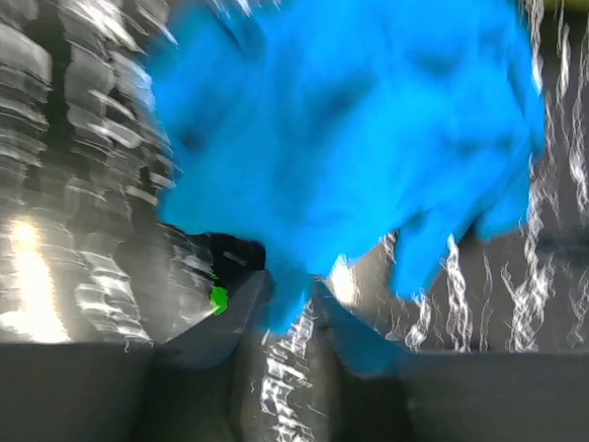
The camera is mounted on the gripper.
distance from the surface at <211, 51> to the surface at <421, 318> is roughly 33.4 cm
Seen from the camera, the surface at <411, 331> lies at a depth of 42.1 cm.
Of the surface at <329, 323> and the surface at <303, 76>, the more remote from the camera is the surface at <303, 76>.
In this image, the depth of the surface at <156, 47> is roughly 30.3 cm.
The surface at <211, 51> is at a depth of 31.6 cm.
The surface at <421, 318> and the surface at <100, 280> differ in depth, and the closer of them is the surface at <100, 280>.
